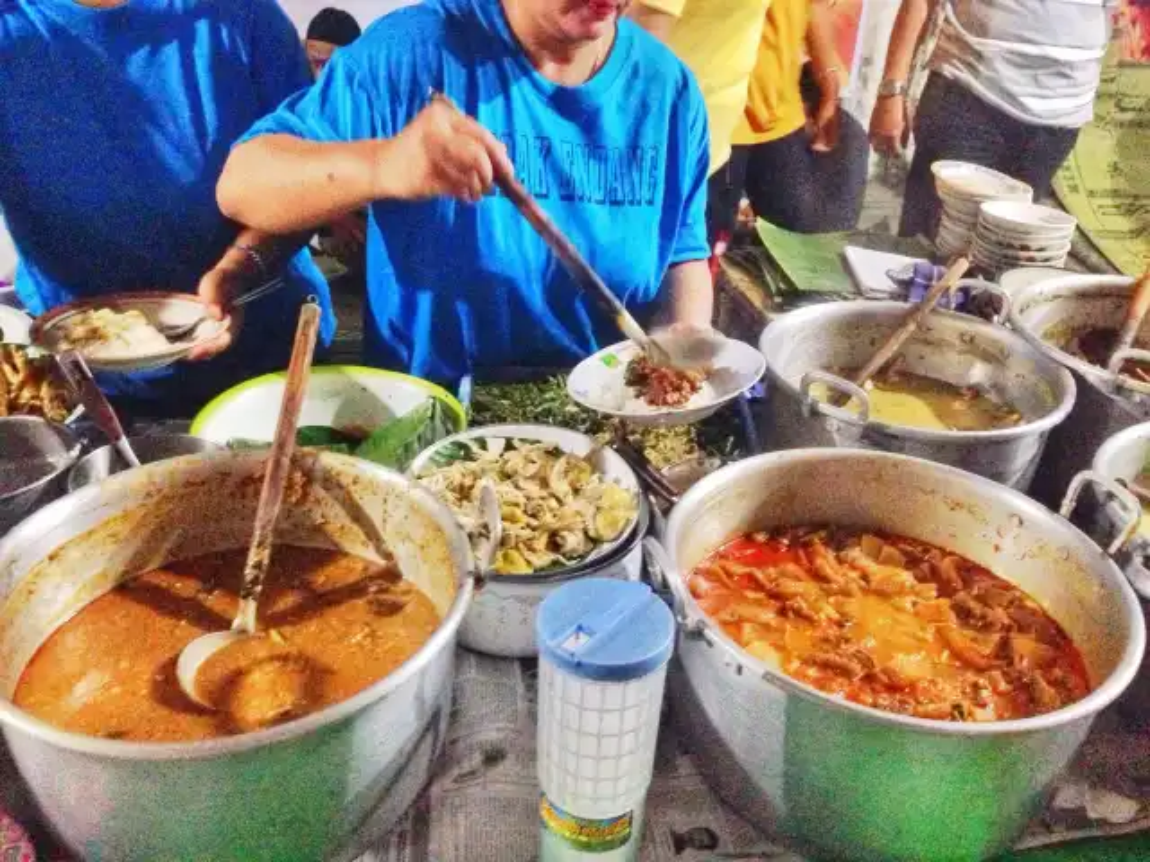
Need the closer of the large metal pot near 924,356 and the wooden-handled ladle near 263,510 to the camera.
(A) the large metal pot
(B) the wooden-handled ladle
B
